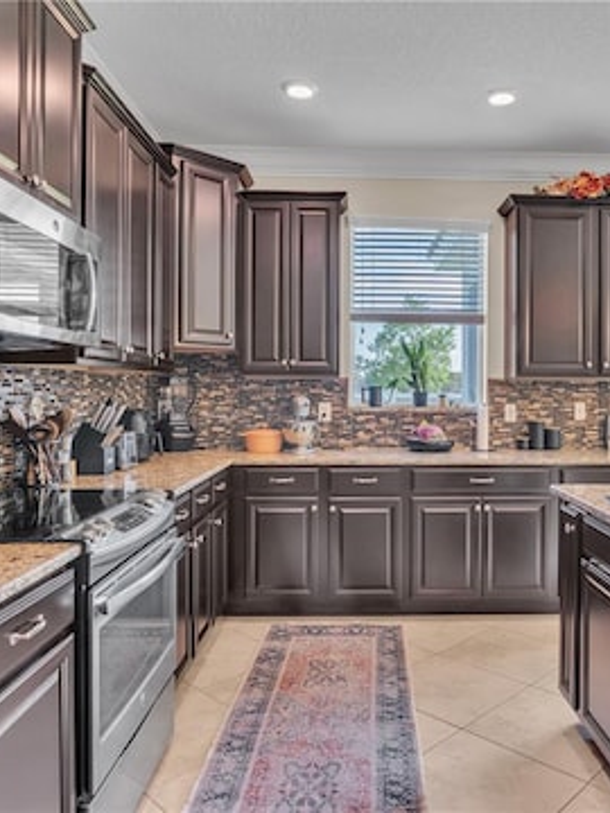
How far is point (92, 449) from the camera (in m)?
2.900
